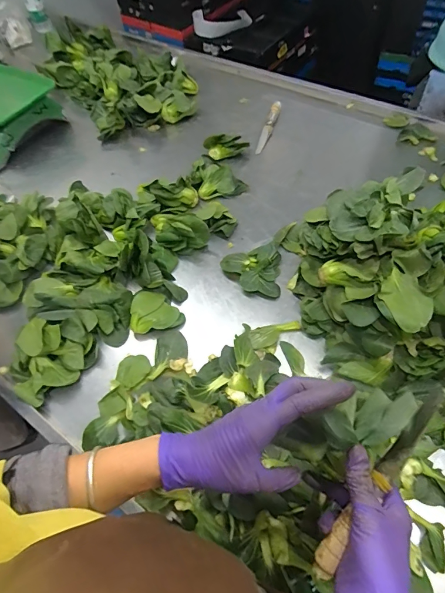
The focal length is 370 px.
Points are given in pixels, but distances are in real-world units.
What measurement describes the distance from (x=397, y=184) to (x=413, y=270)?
127mm

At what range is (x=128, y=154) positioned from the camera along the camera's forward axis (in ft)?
3.283

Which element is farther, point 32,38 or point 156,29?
point 156,29

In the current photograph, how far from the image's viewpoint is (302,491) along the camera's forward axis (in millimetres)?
487

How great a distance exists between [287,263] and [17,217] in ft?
1.905

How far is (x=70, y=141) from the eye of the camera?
1.031 meters

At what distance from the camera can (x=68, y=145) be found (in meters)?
1.025

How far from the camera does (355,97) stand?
1028mm

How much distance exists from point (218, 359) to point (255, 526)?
246 mm

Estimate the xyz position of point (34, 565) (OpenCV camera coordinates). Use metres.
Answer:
(-0.094, 0.134, 0.186)

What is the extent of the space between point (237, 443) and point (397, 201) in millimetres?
413

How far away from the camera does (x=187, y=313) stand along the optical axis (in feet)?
2.325

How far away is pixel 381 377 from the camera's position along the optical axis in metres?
0.562

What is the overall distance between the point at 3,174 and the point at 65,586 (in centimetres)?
101.9

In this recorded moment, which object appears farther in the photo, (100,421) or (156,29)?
(156,29)

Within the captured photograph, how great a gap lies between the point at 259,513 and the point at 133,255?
48.5 centimetres

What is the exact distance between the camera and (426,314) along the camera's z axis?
0.502 meters

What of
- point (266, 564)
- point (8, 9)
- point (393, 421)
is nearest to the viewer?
point (393, 421)

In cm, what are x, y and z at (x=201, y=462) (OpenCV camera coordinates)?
(-1.9, 15.3, 34.3)

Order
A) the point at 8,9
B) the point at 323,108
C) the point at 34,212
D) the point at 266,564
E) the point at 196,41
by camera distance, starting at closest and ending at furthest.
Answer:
the point at 266,564, the point at 34,212, the point at 323,108, the point at 8,9, the point at 196,41

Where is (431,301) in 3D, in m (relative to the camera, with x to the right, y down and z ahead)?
(0.287, 0.007, 0.511)

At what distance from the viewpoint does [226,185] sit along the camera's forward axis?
0.852 m

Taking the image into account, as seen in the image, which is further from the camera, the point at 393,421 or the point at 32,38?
the point at 32,38
